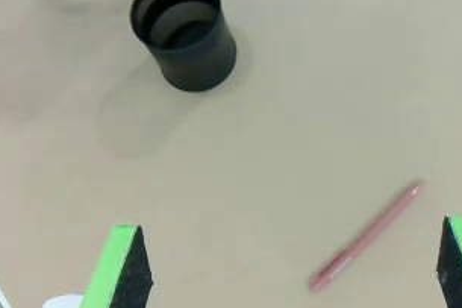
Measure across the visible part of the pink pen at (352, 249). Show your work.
Real span: about 14.0 cm
Edge pixels: (311, 289), (422, 183)
Span in the image = sqrt((422 - 311)^2 + (289 - 183)^2) = 153 px
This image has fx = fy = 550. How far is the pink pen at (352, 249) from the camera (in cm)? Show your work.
Distance = focal length * real span / span in the image = 550 * 14.0 / 153 = 50.3 cm
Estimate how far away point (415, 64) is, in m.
0.546
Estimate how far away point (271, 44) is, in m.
0.564
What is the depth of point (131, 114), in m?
0.546
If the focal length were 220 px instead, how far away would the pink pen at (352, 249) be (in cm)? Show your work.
Distance = focal length * real span / span in the image = 220 * 14.0 / 153 = 20.1 cm
